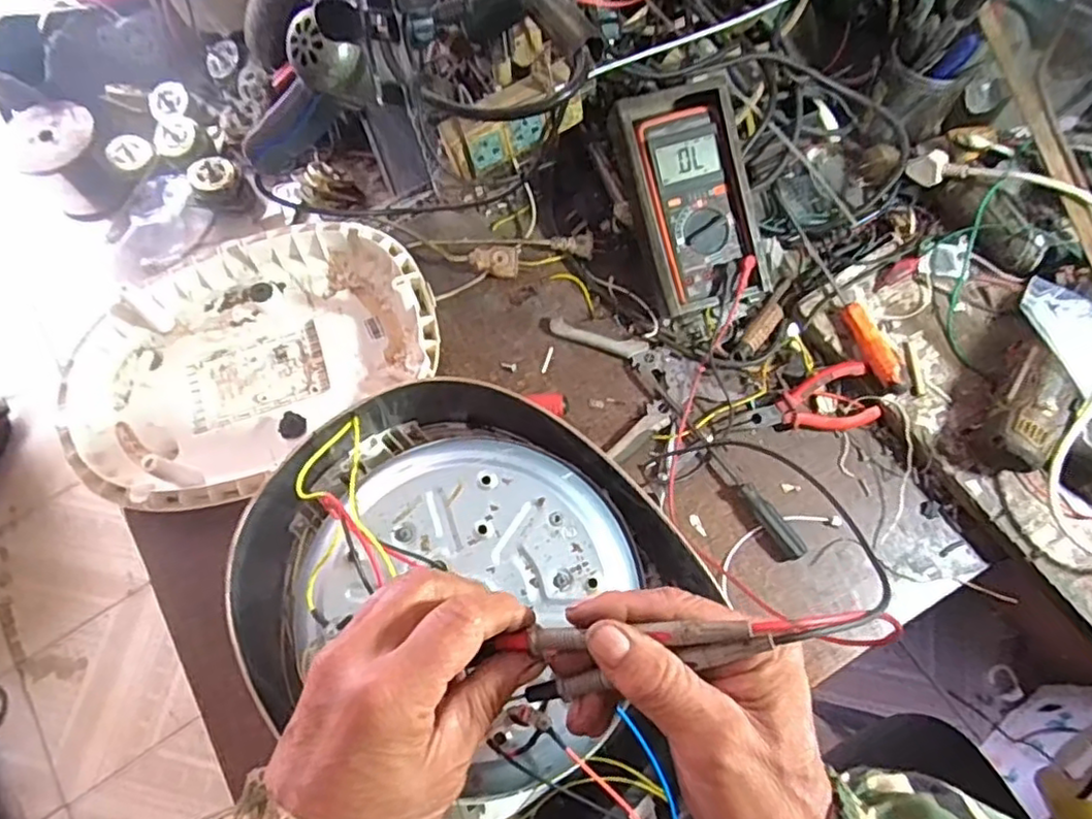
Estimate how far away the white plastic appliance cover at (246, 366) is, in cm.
62.9
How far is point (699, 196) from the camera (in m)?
0.615
